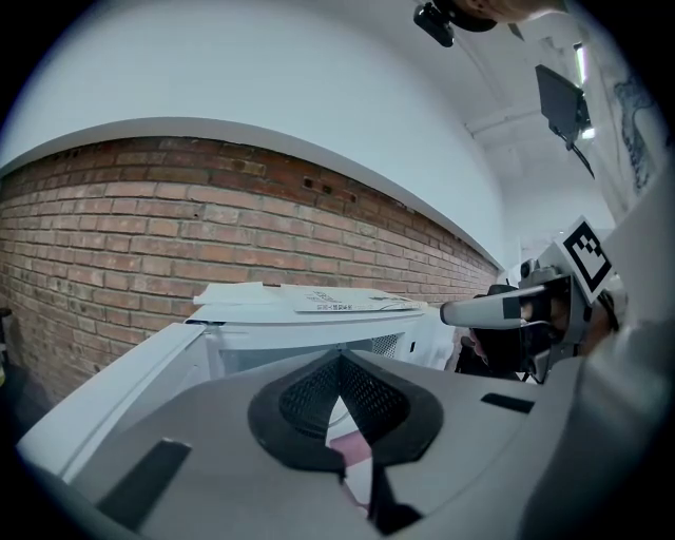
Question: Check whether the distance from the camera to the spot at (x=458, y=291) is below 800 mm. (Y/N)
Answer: N

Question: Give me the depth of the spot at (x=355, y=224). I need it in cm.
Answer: 63.3

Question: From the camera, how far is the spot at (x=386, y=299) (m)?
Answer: 0.303

